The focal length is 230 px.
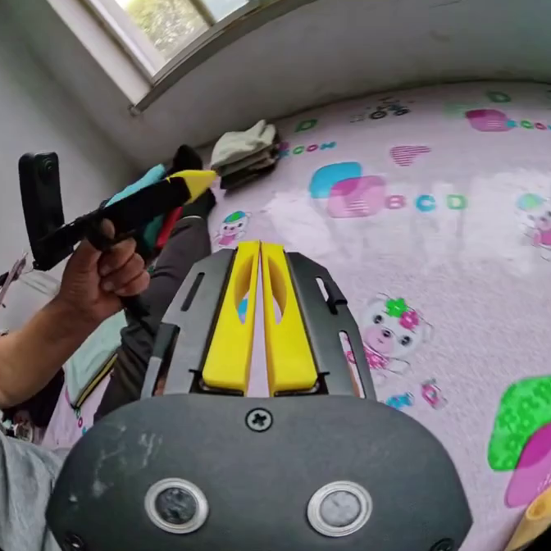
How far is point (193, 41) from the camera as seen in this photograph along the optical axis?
80.2 cm

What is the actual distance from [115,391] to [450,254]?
25.81 inches

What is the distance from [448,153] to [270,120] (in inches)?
35.39

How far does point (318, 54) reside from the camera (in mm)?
659

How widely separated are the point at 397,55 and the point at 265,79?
23.63 inches

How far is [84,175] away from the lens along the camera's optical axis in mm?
1367

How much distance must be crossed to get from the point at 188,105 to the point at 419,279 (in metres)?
1.399

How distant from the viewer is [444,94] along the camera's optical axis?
550 mm

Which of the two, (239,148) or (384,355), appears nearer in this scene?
(384,355)

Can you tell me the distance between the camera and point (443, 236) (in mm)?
379

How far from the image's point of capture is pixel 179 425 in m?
0.046

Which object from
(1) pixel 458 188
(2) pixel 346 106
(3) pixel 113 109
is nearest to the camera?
(1) pixel 458 188

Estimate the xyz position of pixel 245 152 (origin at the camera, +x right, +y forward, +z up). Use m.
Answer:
(-0.098, 0.703, 0.411)

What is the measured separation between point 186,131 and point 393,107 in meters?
1.213

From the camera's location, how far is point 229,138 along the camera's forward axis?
31.07 inches

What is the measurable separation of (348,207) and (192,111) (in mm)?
1160

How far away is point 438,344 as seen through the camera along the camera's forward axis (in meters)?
0.306

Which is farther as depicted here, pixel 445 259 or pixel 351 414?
pixel 445 259

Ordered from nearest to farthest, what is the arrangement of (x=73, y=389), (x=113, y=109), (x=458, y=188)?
(x=458, y=188) < (x=73, y=389) < (x=113, y=109)

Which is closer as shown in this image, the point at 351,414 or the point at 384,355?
the point at 351,414

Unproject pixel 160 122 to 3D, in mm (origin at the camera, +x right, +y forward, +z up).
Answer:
(-761, 1187, 992)

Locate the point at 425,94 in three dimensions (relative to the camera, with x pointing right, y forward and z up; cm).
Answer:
(59.4, 59.8, 65.3)

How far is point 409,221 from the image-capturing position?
1.414 ft
